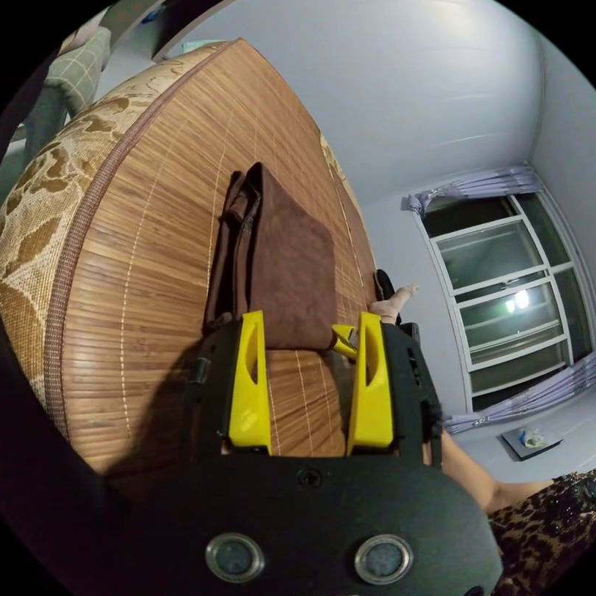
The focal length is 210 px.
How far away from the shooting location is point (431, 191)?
90.16 inches

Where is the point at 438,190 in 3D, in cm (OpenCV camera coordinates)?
(189.8, -154.1, 224.5)

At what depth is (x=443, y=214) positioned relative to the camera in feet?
7.81

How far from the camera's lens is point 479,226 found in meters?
2.08

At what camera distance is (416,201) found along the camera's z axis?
7.920ft

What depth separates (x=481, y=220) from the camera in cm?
207.3

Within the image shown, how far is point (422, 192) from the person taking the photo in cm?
237.9

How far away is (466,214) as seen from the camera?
221.0cm

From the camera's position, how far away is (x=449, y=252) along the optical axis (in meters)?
2.32

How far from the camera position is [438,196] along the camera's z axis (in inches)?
90.30
